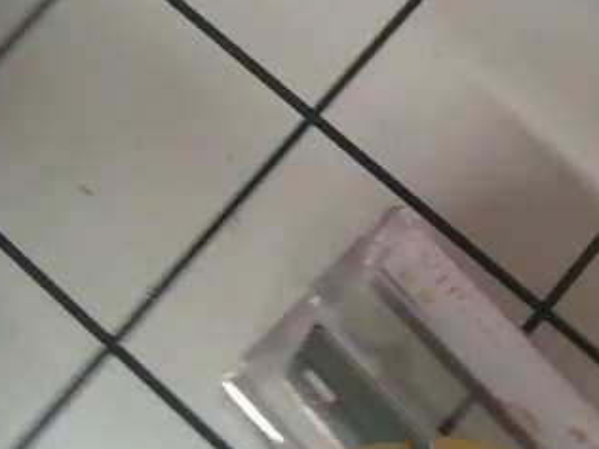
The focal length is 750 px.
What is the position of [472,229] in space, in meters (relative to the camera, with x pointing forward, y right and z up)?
(0.242, 0.057, -0.002)

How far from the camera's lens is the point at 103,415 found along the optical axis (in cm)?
25.5

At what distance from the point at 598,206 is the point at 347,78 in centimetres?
9.4

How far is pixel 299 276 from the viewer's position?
25.0cm

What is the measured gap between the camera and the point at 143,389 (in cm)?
25.4

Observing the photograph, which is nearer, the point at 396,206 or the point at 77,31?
the point at 396,206

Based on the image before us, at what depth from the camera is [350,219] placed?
0.25 metres

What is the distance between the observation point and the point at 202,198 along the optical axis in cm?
25.8

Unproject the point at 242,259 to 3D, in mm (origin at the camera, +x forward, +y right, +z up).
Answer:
(254, -18, -11)

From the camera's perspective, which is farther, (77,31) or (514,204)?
(77,31)

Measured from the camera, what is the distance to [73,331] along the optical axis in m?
0.26

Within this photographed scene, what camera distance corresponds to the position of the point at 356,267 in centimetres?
24.2

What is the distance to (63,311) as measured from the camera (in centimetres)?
26.2

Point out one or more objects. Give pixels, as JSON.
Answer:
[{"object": "clear plastic box", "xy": [444, 368]}, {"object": "dark card", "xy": [339, 387]}, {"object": "pale card", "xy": [501, 339]}]

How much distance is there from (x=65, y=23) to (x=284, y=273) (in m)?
0.12

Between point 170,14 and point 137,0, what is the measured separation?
0.50 inches

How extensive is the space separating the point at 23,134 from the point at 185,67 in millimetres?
60
